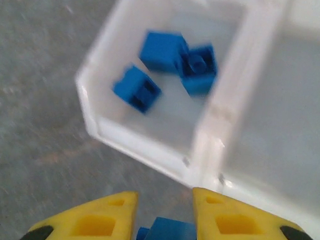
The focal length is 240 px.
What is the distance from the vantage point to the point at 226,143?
15.7cm

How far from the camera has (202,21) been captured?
0.263 m

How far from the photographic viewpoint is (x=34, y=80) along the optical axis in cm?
32.7

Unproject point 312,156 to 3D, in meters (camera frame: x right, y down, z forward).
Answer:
(0.129, 0.031, 0.202)

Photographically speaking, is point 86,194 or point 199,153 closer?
point 199,153

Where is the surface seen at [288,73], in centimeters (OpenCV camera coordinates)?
(12.0, -4.4, 22.3)

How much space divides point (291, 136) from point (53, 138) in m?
0.257

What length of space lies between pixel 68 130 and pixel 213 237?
259 millimetres

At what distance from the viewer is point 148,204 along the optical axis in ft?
0.785

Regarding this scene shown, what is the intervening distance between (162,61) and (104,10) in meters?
0.146

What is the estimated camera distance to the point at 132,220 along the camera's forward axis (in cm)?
7.0

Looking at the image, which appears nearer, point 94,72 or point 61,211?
point 94,72

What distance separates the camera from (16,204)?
28.7cm

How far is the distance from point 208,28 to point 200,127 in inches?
5.76

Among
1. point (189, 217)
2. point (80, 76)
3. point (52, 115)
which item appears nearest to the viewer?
point (80, 76)

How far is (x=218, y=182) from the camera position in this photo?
17.9cm

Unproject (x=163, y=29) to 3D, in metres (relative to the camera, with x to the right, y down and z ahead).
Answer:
(0.004, -0.102, 0.271)

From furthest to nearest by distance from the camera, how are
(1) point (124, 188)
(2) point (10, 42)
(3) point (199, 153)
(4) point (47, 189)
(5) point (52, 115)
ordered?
(2) point (10, 42)
(5) point (52, 115)
(4) point (47, 189)
(1) point (124, 188)
(3) point (199, 153)

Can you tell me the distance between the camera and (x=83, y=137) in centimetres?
28.1

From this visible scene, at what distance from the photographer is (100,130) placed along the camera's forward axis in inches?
9.15

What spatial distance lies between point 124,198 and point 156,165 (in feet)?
0.431

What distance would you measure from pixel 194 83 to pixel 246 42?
0.058 meters

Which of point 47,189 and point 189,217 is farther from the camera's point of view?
point 47,189
